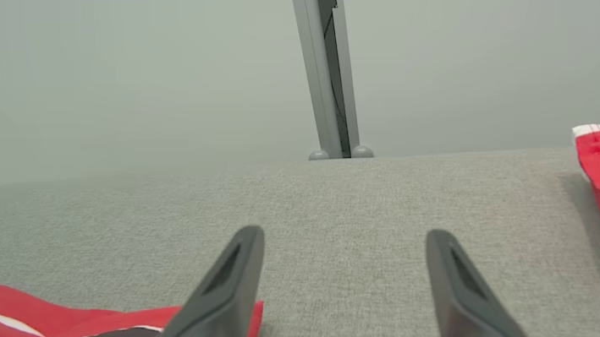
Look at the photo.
Q: From the camera, how far is pixel (253, 192)?
a: 0.389 m
b: 0.234 m
A: a
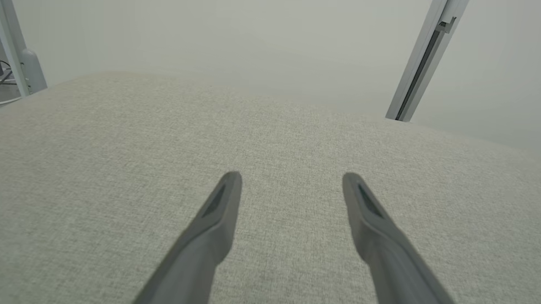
Q: From the camera, how far is pixel (247, 42)?
a: 0.278 m
b: 0.668 m
c: 0.431 m
d: 1.035 m
A: b
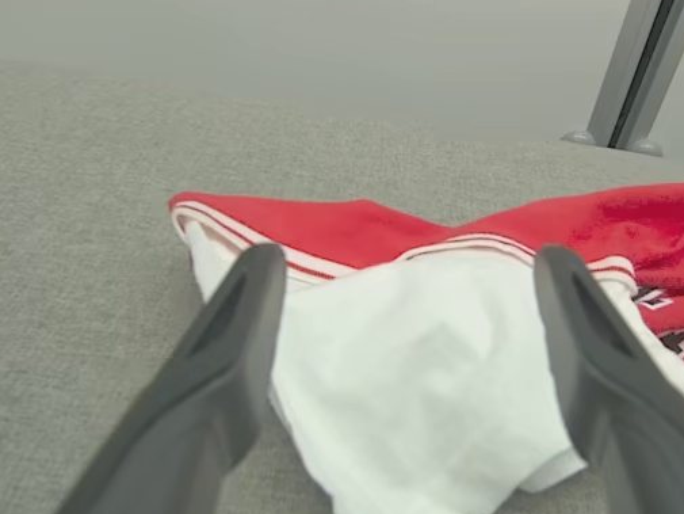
Q: From the camera, how far is pixel (591, 505)?
a: 0.112 m
b: 0.316 m
c: 0.066 m
d: 0.188 m
A: d
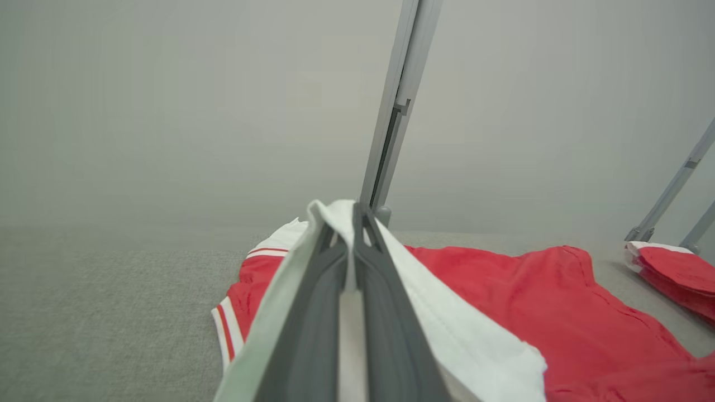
Q: From the camera, how far is pixel (470, 67)?
a: 0.275 m
b: 0.572 m
c: 0.132 m
d: 1.190 m
A: b
